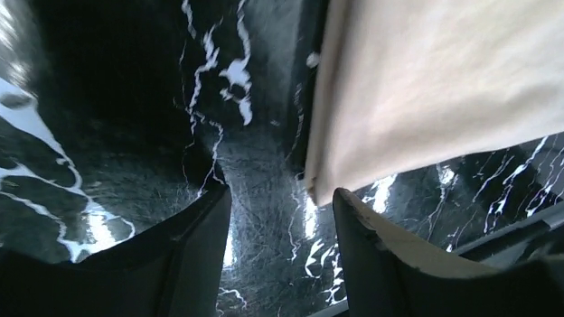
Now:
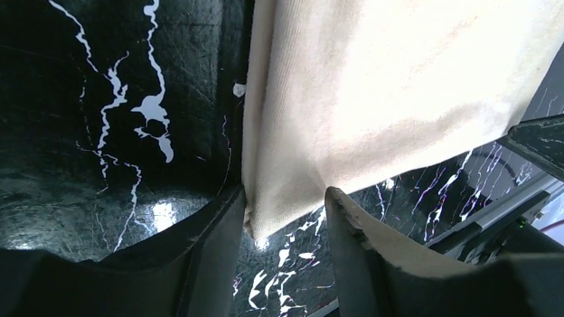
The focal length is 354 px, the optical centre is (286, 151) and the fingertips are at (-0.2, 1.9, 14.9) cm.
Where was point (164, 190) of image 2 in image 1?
[240, 150]
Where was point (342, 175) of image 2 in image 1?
[405, 149]
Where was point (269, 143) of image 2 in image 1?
[337, 112]
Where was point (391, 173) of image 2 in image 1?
[455, 154]
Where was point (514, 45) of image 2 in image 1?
out of view
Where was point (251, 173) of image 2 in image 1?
[319, 140]
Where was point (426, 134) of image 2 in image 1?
[495, 114]
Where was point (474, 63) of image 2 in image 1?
[554, 45]
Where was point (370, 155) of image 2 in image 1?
[434, 132]
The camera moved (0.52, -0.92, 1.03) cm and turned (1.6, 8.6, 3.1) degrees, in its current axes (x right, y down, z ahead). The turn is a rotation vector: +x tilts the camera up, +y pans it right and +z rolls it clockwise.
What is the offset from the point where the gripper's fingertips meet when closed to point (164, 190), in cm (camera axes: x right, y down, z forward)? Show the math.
In image 1: (240, 150)
Lens distortion: small
With the camera's turn undone = (240, 150) rotated by (-1.6, -8.6, -3.1) degrees = (185, 164)
Shift in y = 164 - 190 = -26 px
Pixels from centre = 164 - 151 = 13 px
Depth = (focal length · move down - pixels from centre · move ahead) / shift = (354 · (-0.92) - 13 · 1.03) / (-26) = (-325.68 - 13.39) / (-26) = -339.07 / (-26) = 13.0 cm
Right of the camera = (x - centre x) · depth / focal length = (164 - 286) · 13.0 / 354 = -4.5 cm
Down from the camera = (y - centre y) · depth / focal length = (190 - 151) · 13.0 / 354 = 1.4 cm
Offset = (right, down, depth) - fingertips = (-4.5, 1.4, 13.0) - (-0.2, 1.9, 14.9) = (-4.3, -0.5, -1.9) cm
Is that point where the fingertips would close? maybe
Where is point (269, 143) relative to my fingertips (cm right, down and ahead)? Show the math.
In image 1: (337, 112)
Lens distortion: small
With the camera's turn undone = (337, 112) rotated by (-1.6, -8.6, -3.1) degrees = (282, 121)
Shift in y = 121 - 143 = -22 px
Pixels from centre = 121 - 151 = -30 px
Depth = (focal length · move down - pixels from centre · move ahead) / shift = (354 · (-0.92) - (-30) · 1.03) / (-22) = (-325.68 - (-30.9)) / (-22) = -294.78 / (-22) = 13.4 cm
Right of the camera = (x - centre x) · depth / focal length = (269 - 286) · 13.4 / 354 = -0.6 cm
Down from the camera = (y - centre y) · depth / focal length = (143 - 151) · 13.4 / 354 = -0.3 cm
Offset = (right, down, depth) - fingertips = (-0.6, -0.3, 13.4) - (-0.2, 1.9, 14.9) = (-0.4, -2.2, -1.5) cm
Is that point where the fingertips would close? no
